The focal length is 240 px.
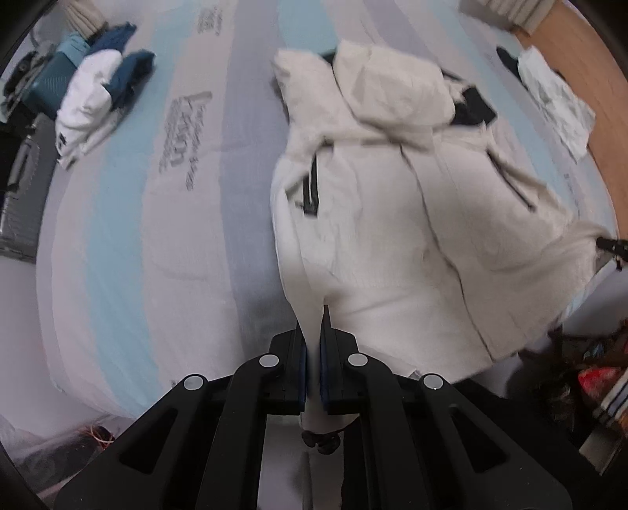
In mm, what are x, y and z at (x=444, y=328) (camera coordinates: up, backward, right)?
(-92, -275, 179)

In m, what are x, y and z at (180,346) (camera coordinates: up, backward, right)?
(-0.117, -0.274, -0.174)

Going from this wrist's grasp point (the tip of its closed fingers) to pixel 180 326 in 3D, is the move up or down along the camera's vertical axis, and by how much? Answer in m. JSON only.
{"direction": "down", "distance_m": 0.056}

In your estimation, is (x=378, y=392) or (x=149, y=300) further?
(x=149, y=300)

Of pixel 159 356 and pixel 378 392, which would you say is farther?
pixel 159 356

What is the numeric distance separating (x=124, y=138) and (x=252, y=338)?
502 mm

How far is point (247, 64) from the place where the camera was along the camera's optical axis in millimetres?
407

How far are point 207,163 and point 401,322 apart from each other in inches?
14.12

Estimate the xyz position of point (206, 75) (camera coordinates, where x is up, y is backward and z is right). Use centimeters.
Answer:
(43.0, -40.2, -24.3)

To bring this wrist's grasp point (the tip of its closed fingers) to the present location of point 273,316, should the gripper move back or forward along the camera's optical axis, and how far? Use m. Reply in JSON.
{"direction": "forward", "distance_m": 0.151}

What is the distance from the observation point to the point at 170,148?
1.115 feet

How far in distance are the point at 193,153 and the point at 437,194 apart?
0.385 meters

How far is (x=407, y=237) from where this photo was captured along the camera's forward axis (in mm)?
298

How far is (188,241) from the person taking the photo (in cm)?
30.6

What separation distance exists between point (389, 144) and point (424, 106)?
8.8cm

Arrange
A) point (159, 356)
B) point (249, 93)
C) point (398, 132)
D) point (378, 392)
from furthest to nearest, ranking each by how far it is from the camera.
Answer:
point (249, 93)
point (398, 132)
point (159, 356)
point (378, 392)

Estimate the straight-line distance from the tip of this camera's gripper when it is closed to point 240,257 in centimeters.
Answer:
18.9

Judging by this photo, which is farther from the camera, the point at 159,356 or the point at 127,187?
the point at 127,187

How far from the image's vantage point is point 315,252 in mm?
292

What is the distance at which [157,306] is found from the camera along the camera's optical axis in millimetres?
285

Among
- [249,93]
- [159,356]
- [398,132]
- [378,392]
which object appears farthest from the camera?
[249,93]

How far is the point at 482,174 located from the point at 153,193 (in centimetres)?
55.8

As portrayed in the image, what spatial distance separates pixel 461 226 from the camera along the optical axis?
0.987 feet

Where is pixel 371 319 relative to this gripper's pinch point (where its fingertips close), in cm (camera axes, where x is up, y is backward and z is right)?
(-3.7, -14.6, 7.3)

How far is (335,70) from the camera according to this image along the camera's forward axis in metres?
0.328

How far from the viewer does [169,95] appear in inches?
15.32

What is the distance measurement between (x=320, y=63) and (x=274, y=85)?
10.6 cm
